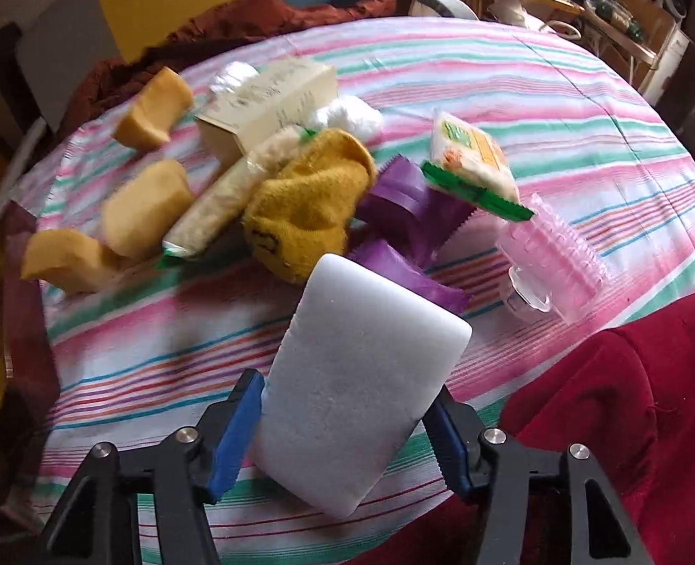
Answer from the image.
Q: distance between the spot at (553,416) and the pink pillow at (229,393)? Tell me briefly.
I don't see a pink pillow.
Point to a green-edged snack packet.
(471,164)
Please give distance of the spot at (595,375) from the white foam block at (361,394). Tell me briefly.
roughly 95 millimetres
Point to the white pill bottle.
This photo doesn't show any white pill bottle.
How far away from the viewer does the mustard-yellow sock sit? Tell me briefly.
Depth: 136 millimetres.
